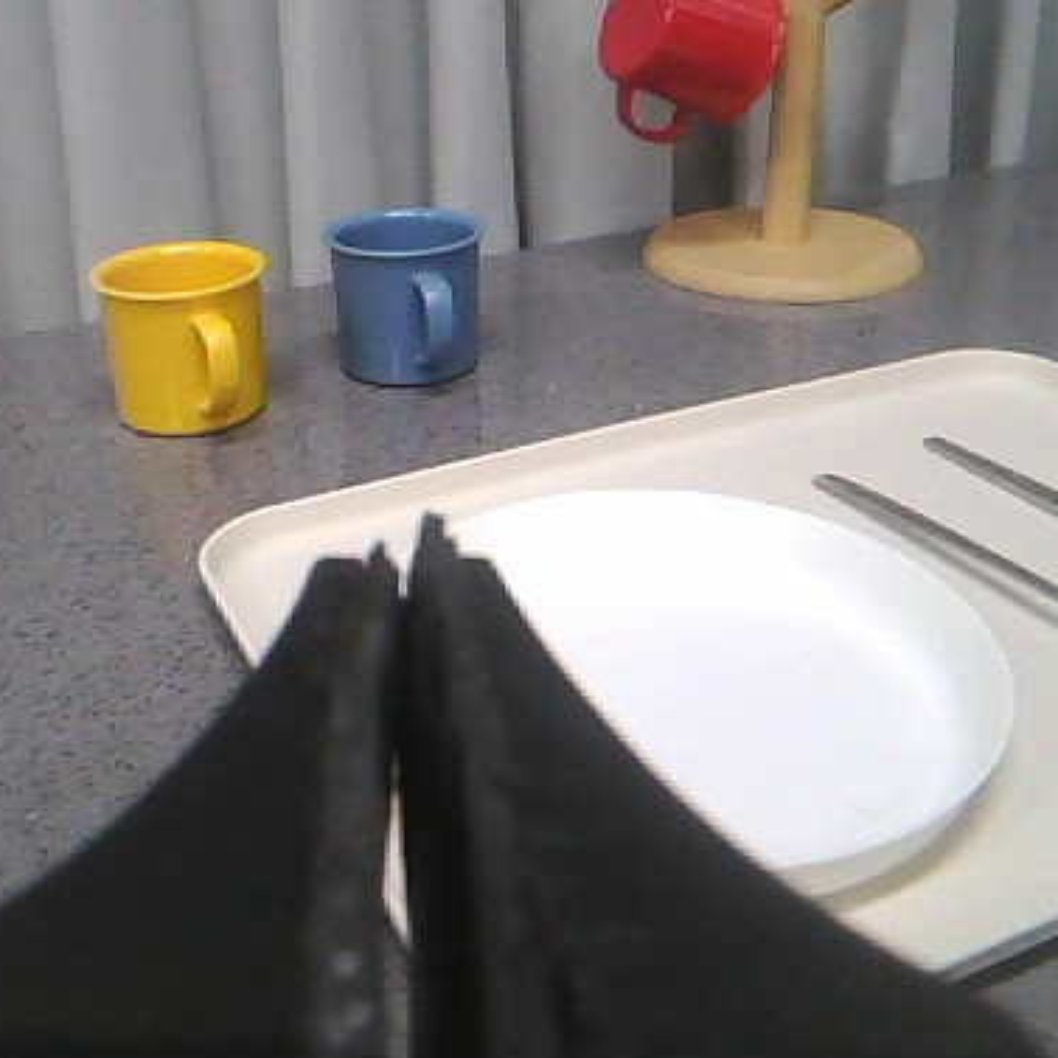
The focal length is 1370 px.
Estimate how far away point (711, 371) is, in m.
0.648
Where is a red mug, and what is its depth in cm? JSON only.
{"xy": [691, 37], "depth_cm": 68.9}
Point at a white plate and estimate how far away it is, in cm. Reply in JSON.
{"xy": [815, 691], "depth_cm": 40.0}
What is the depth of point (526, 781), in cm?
8.1
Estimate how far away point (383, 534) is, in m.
0.506
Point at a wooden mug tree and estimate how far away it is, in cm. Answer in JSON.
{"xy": [789, 251], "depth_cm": 77.9}
